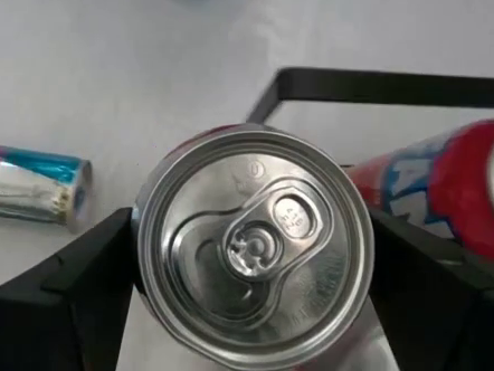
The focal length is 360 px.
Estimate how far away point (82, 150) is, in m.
0.279
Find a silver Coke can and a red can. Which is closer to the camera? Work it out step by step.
Silver Coke can: at (253, 225), depth ~ 8.7 cm
Red can: at (474, 182), depth ~ 13.3 cm
Compare the depths: 8.7 < 13.3
Closer: silver Coke can
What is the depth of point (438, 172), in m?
0.146
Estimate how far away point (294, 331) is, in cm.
8.3
